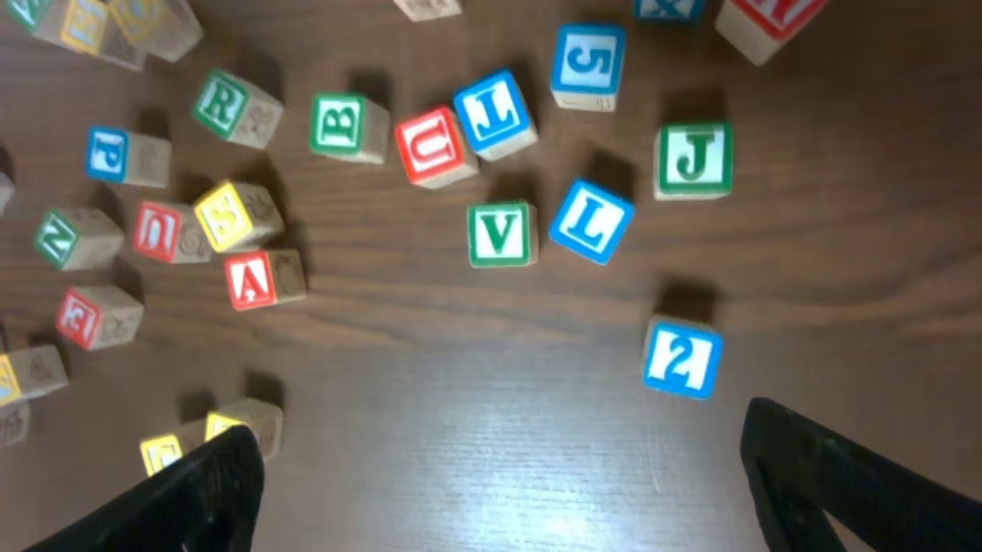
<question>Which vertical edge of the picture, left or right, is furthest from the butterfly block at (80, 238)?
[A] left
[B] right</question>
<answer>B</answer>
<question>If the gripper were lined up over the butterfly block at (80, 238) but meant to reach the blue block at (594, 215), which way should it shift in the image, left or right?
[A] left
[B] right</question>
<answer>B</answer>
